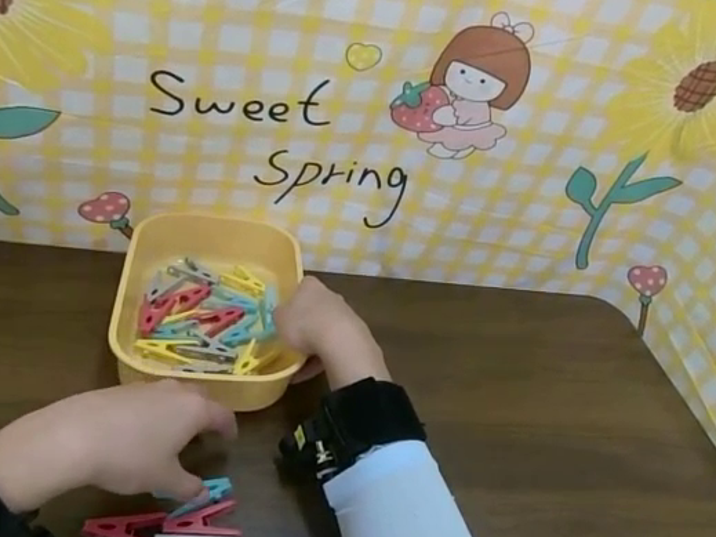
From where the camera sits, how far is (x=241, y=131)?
61.1 cm

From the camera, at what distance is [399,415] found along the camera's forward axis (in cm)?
48.8

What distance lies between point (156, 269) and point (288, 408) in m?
0.219

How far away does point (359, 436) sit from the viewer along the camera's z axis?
0.459 m

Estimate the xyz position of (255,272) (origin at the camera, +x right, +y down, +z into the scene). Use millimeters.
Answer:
(-111, 4, 723)

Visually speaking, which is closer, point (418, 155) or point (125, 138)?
point (125, 138)

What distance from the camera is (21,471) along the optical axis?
34.2 cm

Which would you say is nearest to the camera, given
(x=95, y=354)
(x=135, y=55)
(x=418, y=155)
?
(x=135, y=55)

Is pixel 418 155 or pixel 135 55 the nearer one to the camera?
pixel 135 55

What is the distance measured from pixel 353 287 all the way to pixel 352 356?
0.999 feet

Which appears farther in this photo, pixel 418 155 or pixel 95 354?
pixel 418 155

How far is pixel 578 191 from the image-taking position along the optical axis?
72.2cm

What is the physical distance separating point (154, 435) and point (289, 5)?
14.47 inches

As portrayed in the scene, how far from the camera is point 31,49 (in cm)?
50.6

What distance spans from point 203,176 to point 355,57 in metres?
0.200

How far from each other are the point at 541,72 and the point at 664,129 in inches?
6.44

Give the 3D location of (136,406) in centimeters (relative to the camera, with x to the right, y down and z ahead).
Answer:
(-12.8, 8.8, 39.0)

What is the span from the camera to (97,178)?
2.094 feet

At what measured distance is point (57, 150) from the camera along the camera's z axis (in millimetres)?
588

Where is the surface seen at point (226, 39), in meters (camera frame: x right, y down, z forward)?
(-0.105, -0.202, 0.531)

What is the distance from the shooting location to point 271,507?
0.520 metres

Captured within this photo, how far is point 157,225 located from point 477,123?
33.8 centimetres

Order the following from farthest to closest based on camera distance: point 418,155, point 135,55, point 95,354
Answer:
point 418,155, point 95,354, point 135,55
